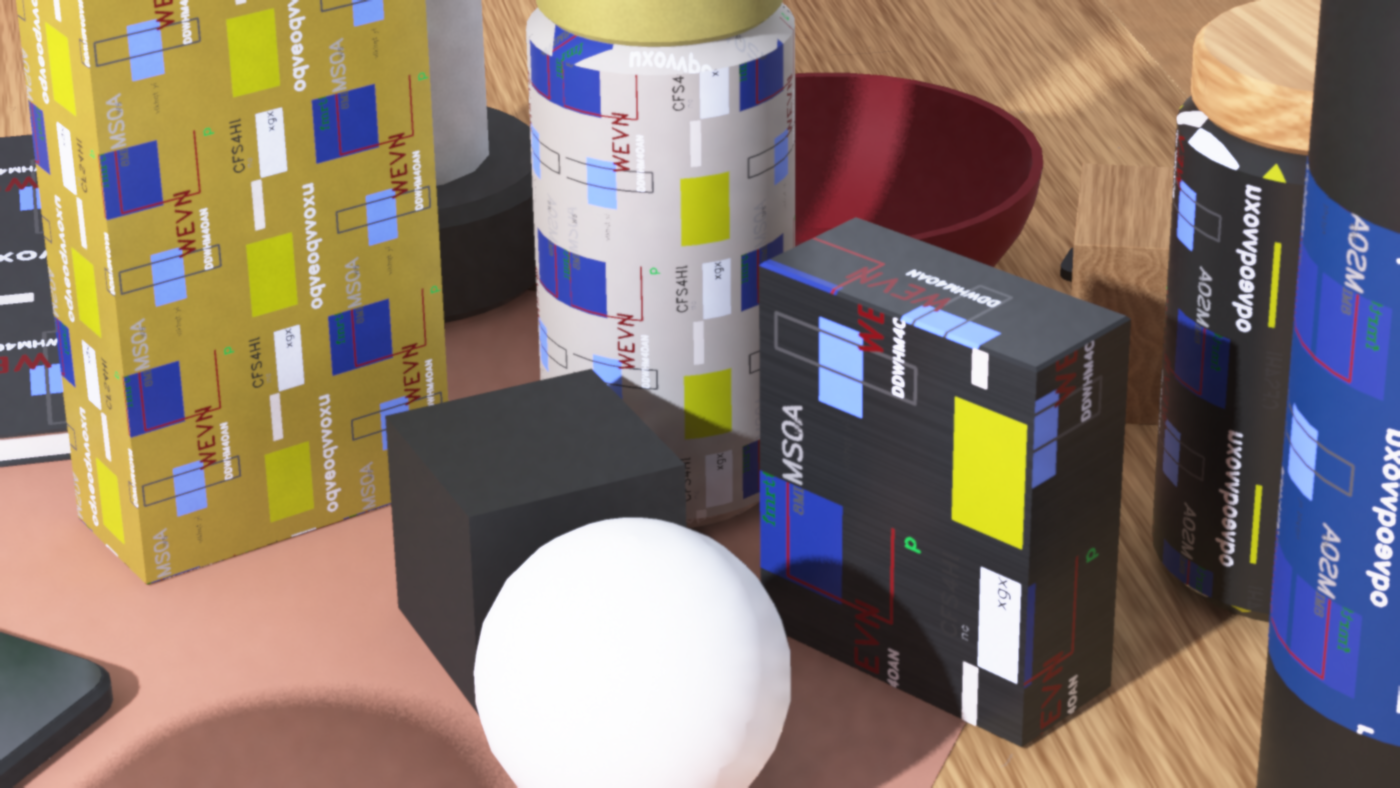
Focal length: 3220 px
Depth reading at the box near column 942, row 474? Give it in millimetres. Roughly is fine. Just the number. 699
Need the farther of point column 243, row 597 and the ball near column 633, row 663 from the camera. point column 243, row 597
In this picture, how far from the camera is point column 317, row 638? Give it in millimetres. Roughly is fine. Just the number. 758
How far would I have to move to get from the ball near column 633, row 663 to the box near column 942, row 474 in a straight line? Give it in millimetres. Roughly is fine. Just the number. 91
